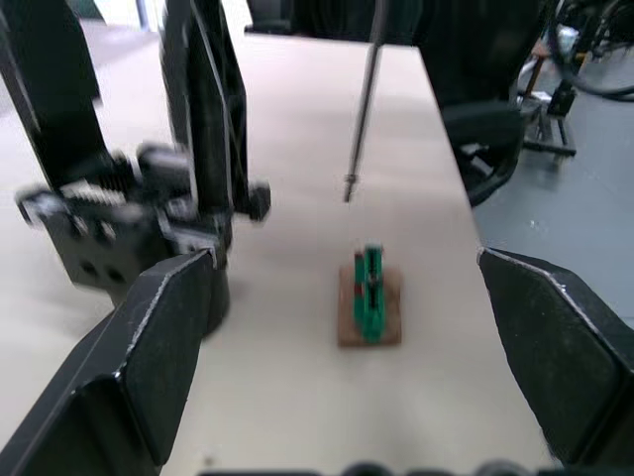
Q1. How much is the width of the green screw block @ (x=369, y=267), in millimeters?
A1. 13 mm

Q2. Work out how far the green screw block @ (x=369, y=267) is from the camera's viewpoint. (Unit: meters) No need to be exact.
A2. 0.19 m

